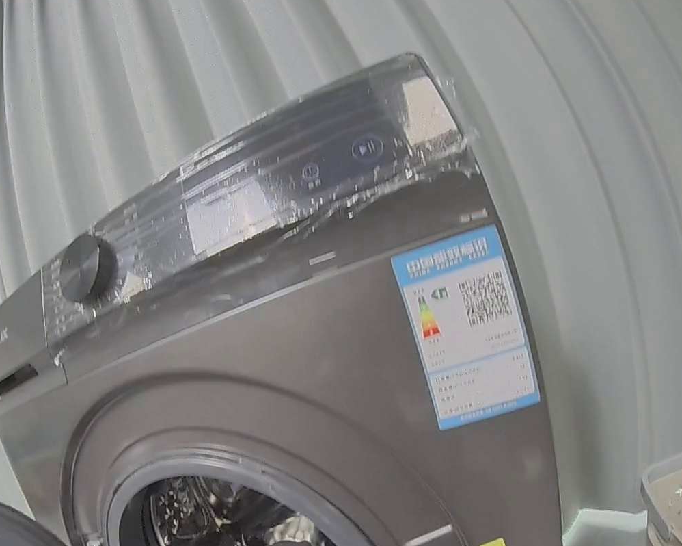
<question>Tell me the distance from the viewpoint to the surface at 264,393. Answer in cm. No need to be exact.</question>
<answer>Around 24 centimetres.</answer>
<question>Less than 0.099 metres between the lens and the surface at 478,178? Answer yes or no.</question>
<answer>No.</answer>
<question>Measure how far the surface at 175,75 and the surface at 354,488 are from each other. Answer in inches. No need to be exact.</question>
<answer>Straight line: 43 inches.</answer>
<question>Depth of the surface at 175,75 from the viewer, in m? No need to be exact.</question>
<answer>I'd estimate 0.91 metres.</answer>
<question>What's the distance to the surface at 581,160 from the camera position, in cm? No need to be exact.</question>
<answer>Around 71 centimetres.</answer>
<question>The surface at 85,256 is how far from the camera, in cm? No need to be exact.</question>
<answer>Looks like 25 centimetres.</answer>
